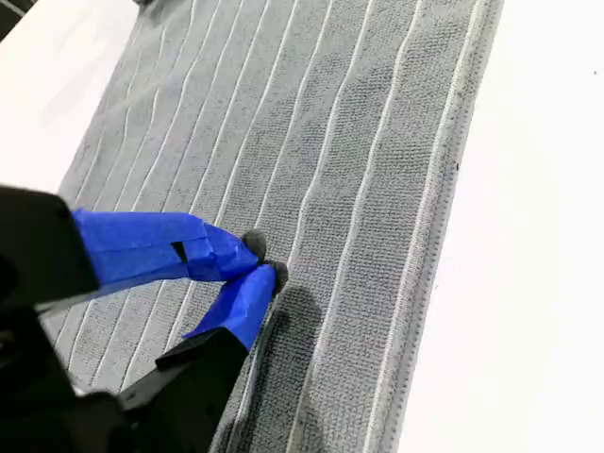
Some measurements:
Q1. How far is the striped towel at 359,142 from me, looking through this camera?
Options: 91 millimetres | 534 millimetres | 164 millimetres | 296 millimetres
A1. 164 millimetres

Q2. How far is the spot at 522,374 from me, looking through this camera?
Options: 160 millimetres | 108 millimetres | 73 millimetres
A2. 108 millimetres

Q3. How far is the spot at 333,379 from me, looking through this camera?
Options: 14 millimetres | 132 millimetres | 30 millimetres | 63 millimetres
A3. 132 millimetres

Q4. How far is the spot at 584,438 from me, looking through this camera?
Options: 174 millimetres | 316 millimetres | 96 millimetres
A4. 96 millimetres

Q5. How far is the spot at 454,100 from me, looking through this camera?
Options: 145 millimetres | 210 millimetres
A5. 145 millimetres

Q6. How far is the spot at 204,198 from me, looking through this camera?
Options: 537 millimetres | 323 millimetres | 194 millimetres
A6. 194 millimetres

